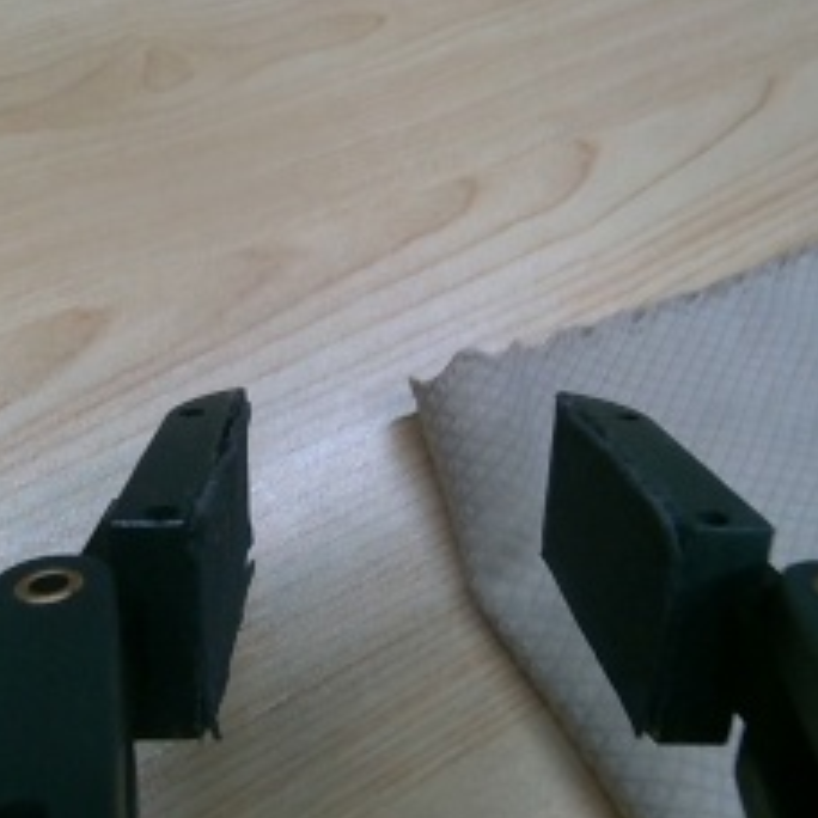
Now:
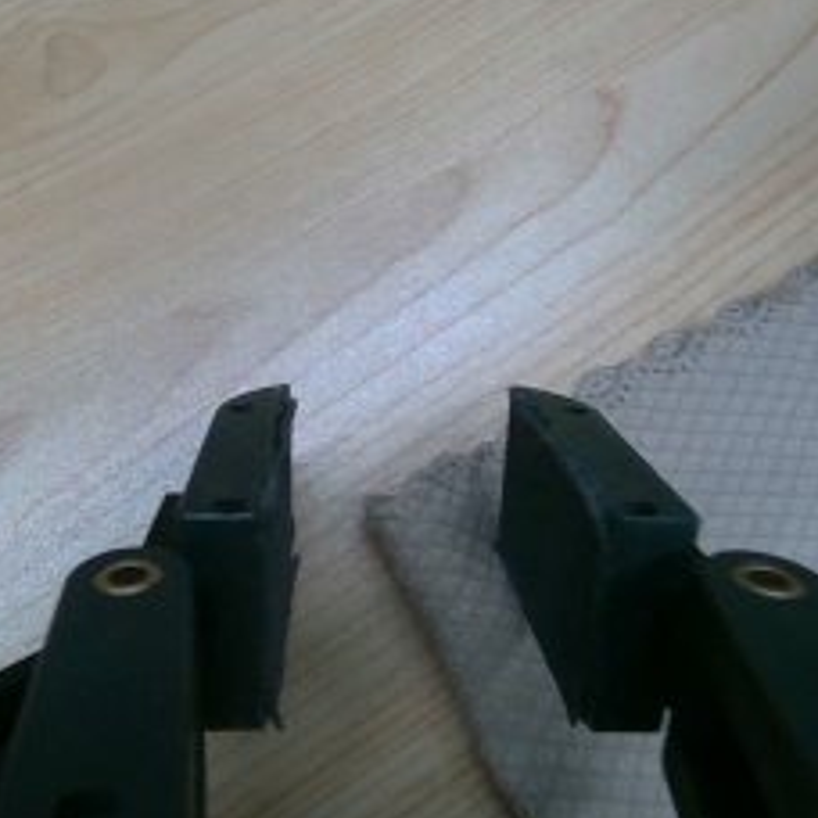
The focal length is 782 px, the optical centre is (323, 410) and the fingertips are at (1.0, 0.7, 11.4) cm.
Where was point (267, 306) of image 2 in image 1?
[313, 257]
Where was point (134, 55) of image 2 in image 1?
[216, 70]
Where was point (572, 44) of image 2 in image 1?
[558, 107]
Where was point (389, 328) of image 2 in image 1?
[410, 282]
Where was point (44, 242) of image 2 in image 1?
[135, 189]
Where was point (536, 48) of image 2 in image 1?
[530, 106]
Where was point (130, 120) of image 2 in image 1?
[211, 113]
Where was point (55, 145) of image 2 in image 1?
[149, 123]
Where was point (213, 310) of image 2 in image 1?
[269, 254]
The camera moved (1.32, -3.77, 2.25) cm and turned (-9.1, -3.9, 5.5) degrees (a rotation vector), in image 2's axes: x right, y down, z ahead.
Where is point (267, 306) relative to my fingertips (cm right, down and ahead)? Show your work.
In image 1: (313, 257)
Lens distortion: small
Without the rotation = (313, 257) rotated by (9.1, 3.9, -5.5) degrees = (346, 122)
Shift in y = 122 - 306 = -184 px
Pixels from centre = 122 - 410 = -288 px
Depth = (focal length × move down - pixels from centre × move ahead) / shift = (782 × (-3.77) - (-288) × 2.25) / (-184) = (-2948.14 - (-648)) / (-184) = -2300.14 / (-184) = 12.5 cm
Right of the camera = (x - centre x) × depth / focal length = (267 - 323) × 12.5 / 782 = -0.9 cm
Down from the camera = (y - centre y) × depth / focal length = (306 - 410) × 12.5 / 782 = -1.7 cm
Offset = (right, down, depth) - fingertips = (-0.9, -1.7, 12.5) - (1.0, 0.7, 11.4) = (-1.9, -2.4, 1.1) cm
If I closed now, would that point be between the fingertips? no
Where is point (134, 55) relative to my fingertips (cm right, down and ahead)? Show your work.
In image 1: (216, 70)
Lens distortion: small
Without the rotation = (216, 70) rotated by (9.1, 3.9, -5.5) degrees = (222, -75)
Shift in y = -75 - 55 = -130 px
Pixels from centre = -75 - 410 = -485 px
Depth = (focal length × move down - pixels from centre × move ahead) / shift = (782 × (-3.77) - (-485) × 2.25) / (-130) = (-2948.14 - (-1091.25)) / (-130) = -1856.89 / (-130) = 14.3 cm
Right of the camera = (x - centre x) × depth / focal length = (134 - 323) × 14.3 / 782 = -3.5 cm
Down from the camera = (y - centre y) × depth / focal length = (55 - 410) × 14.3 / 782 = -6.5 cm
Offset = (right, down, depth) - fingertips = (-3.5, -6.5, 14.3) - (1.0, 0.7, 11.4) = (-4.5, -7.2, 2.9) cm
If I closed now, would that point be between the fingertips? no
